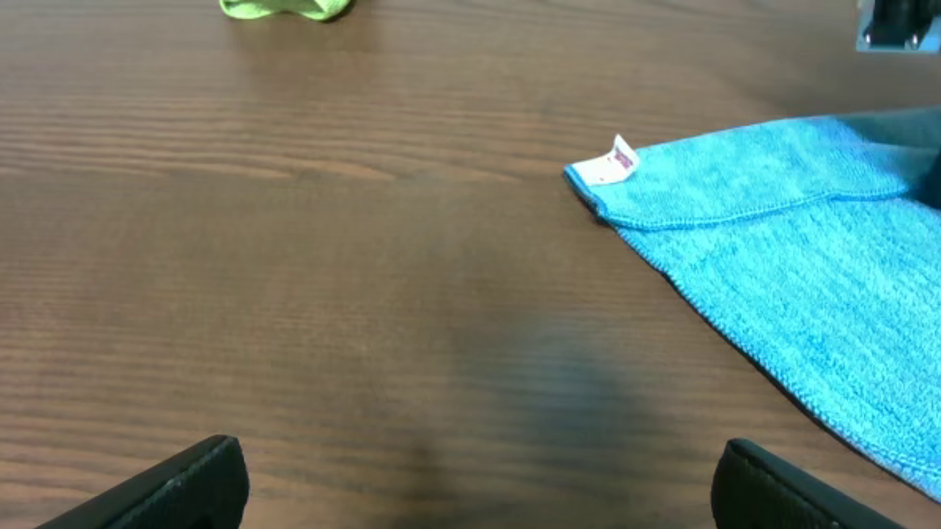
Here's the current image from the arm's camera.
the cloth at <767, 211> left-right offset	0.165 m right
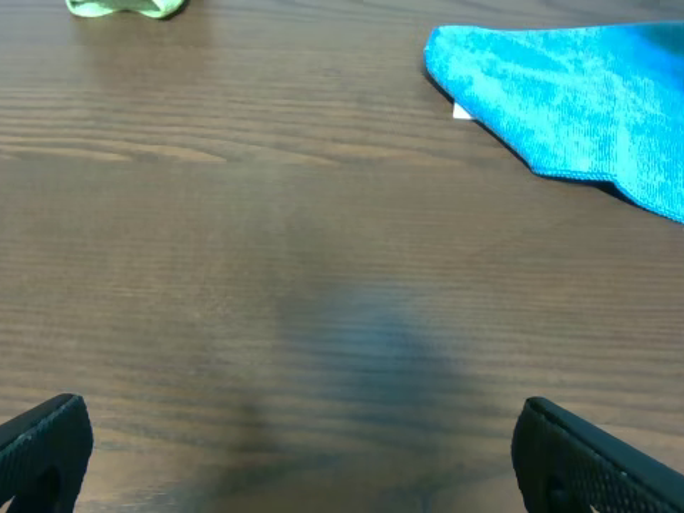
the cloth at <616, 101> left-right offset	0.232 m right
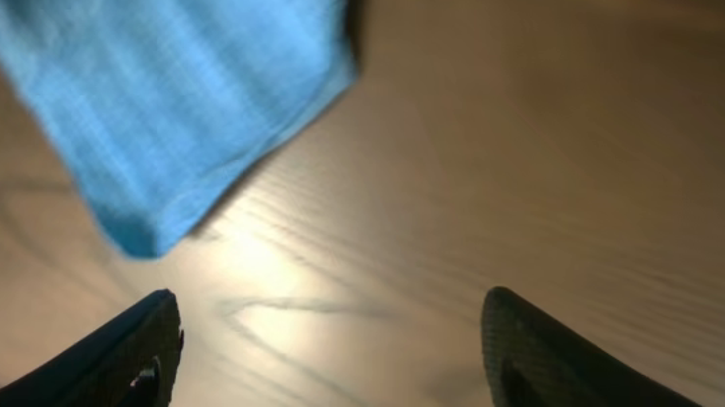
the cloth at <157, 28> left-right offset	0.098 m left
